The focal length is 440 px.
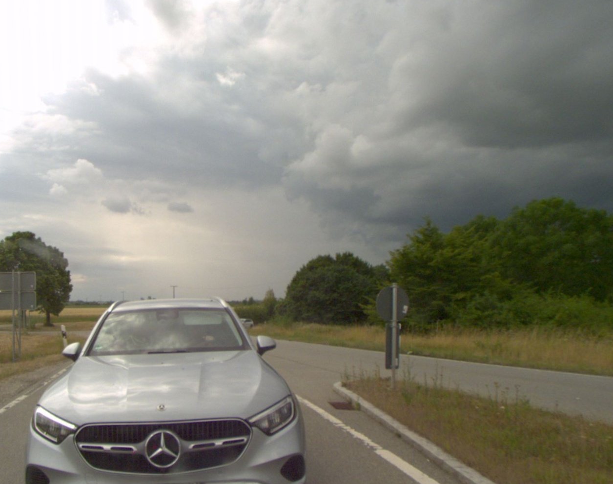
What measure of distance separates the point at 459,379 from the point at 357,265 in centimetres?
4192

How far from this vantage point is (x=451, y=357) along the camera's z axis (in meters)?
15.3

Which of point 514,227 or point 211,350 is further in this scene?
point 514,227

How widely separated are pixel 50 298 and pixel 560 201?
4133 centimetres

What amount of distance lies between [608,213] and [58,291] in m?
40.6

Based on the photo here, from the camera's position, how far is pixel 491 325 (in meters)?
23.6

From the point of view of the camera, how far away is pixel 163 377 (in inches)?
129

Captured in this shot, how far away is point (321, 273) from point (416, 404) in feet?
122

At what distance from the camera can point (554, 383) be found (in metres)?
11.0

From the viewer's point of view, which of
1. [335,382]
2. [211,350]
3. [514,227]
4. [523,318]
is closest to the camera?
[211,350]

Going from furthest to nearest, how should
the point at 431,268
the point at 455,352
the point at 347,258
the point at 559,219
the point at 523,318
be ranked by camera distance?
the point at 347,258 → the point at 559,219 → the point at 431,268 → the point at 523,318 → the point at 455,352

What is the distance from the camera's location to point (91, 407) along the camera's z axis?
260cm

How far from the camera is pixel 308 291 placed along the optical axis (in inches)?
1720

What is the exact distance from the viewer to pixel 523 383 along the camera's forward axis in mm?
10913

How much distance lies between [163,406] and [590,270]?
30021 millimetres

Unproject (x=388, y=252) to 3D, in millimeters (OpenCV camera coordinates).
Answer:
(4179, 745, 27402)

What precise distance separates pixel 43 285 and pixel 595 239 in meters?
36.8

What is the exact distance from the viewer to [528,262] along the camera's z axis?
29.1 m

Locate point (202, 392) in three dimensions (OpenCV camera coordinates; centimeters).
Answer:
(-73, 105, 294)

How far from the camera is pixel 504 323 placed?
2358 centimetres

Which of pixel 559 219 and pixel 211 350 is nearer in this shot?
pixel 211 350

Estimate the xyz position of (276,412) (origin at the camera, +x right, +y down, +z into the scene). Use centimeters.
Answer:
(-21, 112, 288)

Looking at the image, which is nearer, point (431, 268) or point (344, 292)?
point (431, 268)
